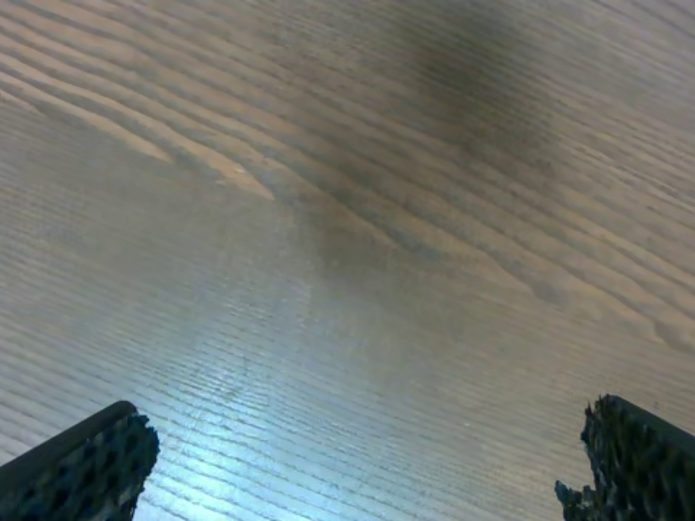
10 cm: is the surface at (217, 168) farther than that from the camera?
yes
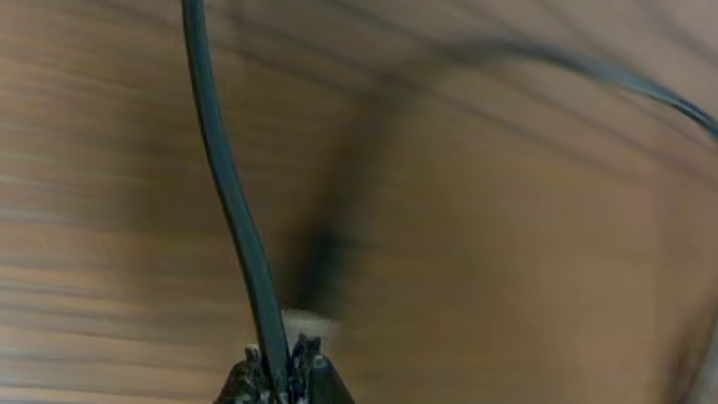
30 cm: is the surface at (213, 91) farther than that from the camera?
no
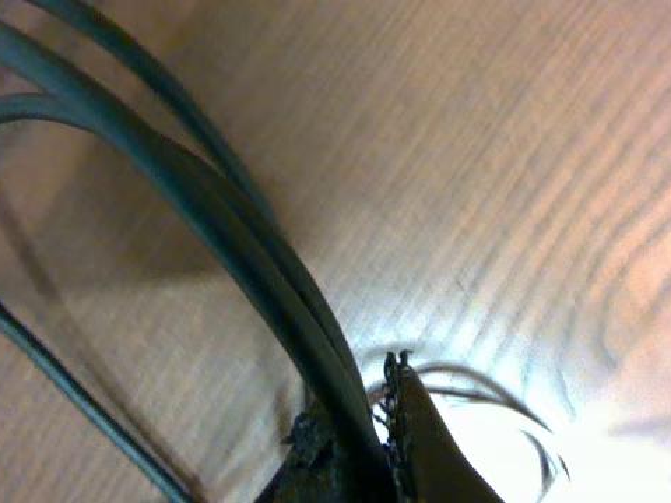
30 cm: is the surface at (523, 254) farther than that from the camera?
no
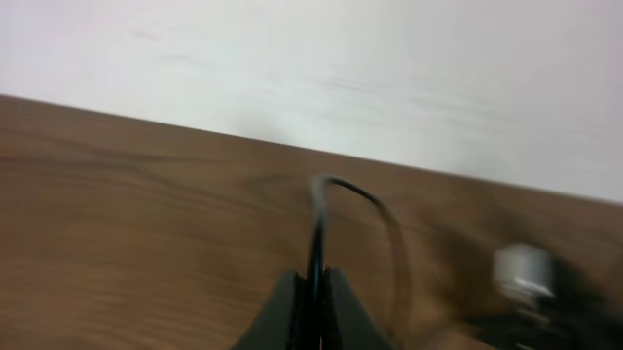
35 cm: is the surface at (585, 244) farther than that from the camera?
yes
